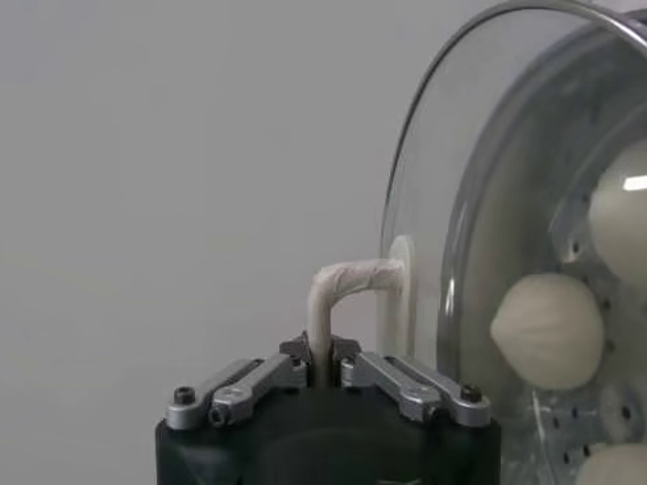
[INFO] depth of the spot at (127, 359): 0.462 metres
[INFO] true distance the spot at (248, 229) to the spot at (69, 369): 0.251 metres
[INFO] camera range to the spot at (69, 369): 0.456 metres
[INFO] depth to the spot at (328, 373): 0.211 metres
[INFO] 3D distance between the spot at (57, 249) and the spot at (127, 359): 0.142 metres
